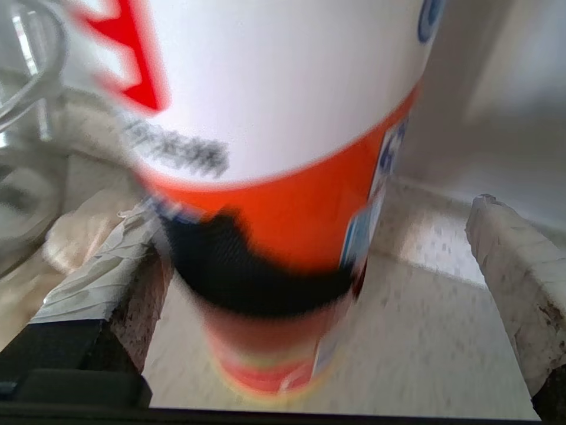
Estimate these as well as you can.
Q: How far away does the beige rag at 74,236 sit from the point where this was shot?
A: 0.176 m
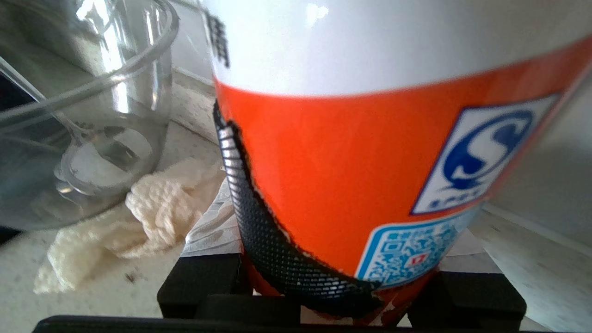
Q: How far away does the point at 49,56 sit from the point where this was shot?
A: 0.305 m
